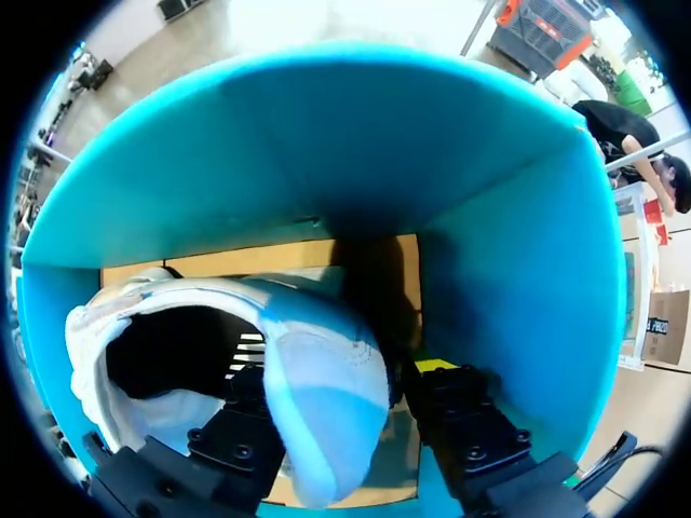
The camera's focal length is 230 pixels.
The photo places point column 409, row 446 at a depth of fifteen centimetres.
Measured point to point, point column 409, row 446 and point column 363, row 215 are twenty centimetres apart.
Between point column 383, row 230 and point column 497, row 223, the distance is seven centimetres.
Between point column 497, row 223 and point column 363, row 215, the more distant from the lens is point column 363, row 215.
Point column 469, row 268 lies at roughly nine centimetres from the camera.
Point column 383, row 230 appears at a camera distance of fourteen centimetres.
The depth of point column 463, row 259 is ten centimetres.
